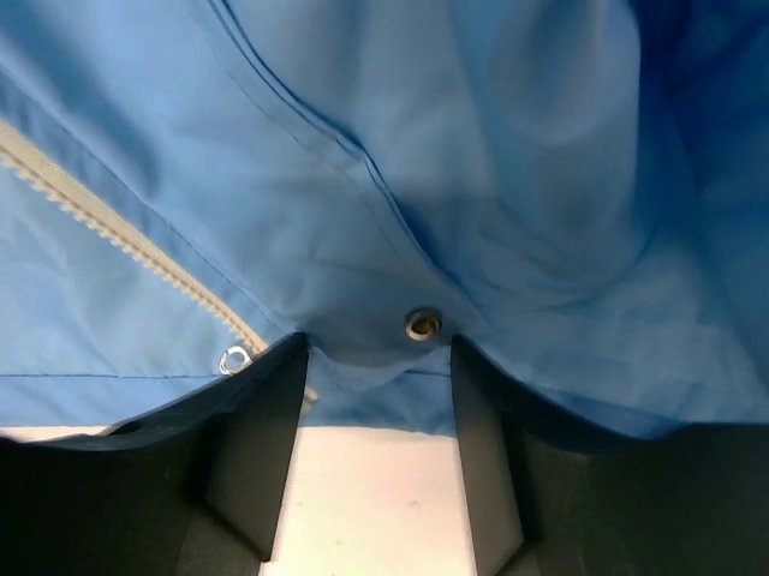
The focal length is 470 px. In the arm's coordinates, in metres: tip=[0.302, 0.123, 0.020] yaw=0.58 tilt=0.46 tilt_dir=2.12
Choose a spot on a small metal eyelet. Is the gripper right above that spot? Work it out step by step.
Small metal eyelet: pixel (421, 325)
Where the gripper would land: (376, 345)
Offset right in the picture: about 0.014 m
Offset up in the picture: about 0.010 m
Picture right, in the arm's axes = (cos(yaw), sin(yaw)) = (cos(0.58), sin(0.58)) = (0.836, 0.548)
Picture up, in the arm's axes = (-sin(yaw), cos(yaw)) = (-0.548, 0.836)
Move = offset right * picture right + offset up * picture up = 0.014 * (0.836, 0.548) + 0.010 * (-0.548, 0.836) = (0.006, 0.016) m
Goal = tip + move = (0.302, 0.123) + (0.006, 0.016) = (0.308, 0.139) m
Distance to move = sqrt(0.006^2 + 0.016^2) = 0.017 m
Lined up (within 0.02 m)? 0.017 < 0.02, so yes
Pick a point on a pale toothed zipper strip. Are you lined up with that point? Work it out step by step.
Pale toothed zipper strip: pixel (114, 229)
Where the gripper would land: (376, 345)
Offset right in the picture: about -0.071 m
Offset up in the picture: about 0.039 m
Picture right, in the arm's axes = (cos(yaw), sin(yaw)) = (cos(0.58), sin(0.58)) = (0.836, 0.548)
Picture up, in the arm's axes = (-sin(yaw), cos(yaw)) = (-0.548, 0.836)
Move = offset right * picture right + offset up * picture up = -0.071 * (0.836, 0.548) + 0.039 * (-0.548, 0.836) = (-0.081, -0.006) m
Goal = tip + move = (0.302, 0.123) + (-0.081, -0.006) = (0.221, 0.117) m
Distance to move = sqrt((-0.081)^2 + (-0.006)^2) = 0.081 m
Lined up (within 0.02 m)? 0.081 >= 0.02, so no
